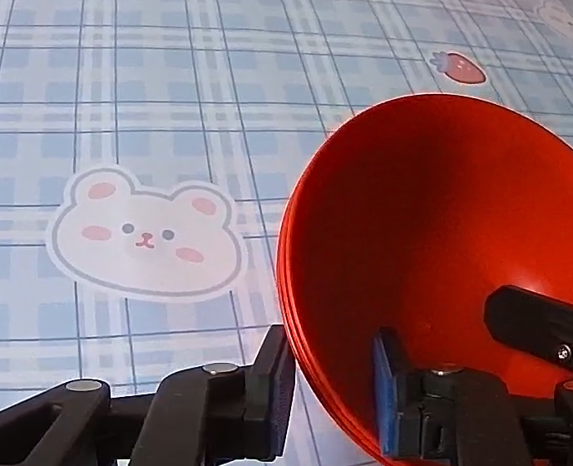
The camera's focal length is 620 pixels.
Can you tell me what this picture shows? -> A black gripper is at a shiny red bowl, above a light blue and white checked surface decorated with a cartoon bear face and a strawberry.
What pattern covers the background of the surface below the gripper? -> Blue and white plaid
I want to know how far the spot at pixel (x=254, y=212) is from the camera. (in inches) Just the number. -> 9.3
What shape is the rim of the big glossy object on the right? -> Round
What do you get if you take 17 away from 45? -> 28
The spot at pixel (x=186, y=392) further away than the spot at pixel (x=268, y=156)? -> No.
Is the red bowl at (x=458, y=230) further away from the camera than the spot at pixel (x=286, y=79)? -> No.
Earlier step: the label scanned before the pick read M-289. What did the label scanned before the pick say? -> M-289
